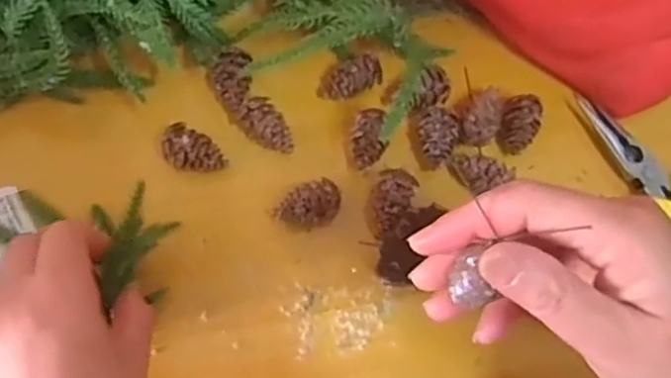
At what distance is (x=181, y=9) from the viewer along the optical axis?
0.369 meters

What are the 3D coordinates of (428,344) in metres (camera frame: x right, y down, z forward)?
(0.050, 0.083, 0.381)

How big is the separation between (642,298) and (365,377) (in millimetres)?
178

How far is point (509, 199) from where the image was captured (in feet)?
0.775

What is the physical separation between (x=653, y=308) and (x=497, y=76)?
0.229 metres

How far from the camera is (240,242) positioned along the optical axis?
0.387m

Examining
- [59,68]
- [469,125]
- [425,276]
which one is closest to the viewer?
[425,276]

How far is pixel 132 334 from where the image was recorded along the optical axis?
30.5 centimetres

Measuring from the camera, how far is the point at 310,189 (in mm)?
377

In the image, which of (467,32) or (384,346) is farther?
(467,32)

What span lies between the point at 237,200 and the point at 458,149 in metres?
0.133

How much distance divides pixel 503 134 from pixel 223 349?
0.198 meters

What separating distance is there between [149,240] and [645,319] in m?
0.218

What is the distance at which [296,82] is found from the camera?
42.4cm

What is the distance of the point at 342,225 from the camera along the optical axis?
15.49 inches

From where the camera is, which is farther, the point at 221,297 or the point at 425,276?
the point at 221,297

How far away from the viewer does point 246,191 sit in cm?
39.8

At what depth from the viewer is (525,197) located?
23.5 cm

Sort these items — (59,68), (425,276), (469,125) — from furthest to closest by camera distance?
(469,125), (59,68), (425,276)

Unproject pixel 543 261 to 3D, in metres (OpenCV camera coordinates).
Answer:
(0.067, 0.024, 0.230)

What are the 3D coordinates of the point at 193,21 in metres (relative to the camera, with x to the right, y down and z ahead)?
(-0.075, -0.088, 0.375)

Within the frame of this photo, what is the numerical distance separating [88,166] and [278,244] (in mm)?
115

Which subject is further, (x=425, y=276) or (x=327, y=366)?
(x=327, y=366)
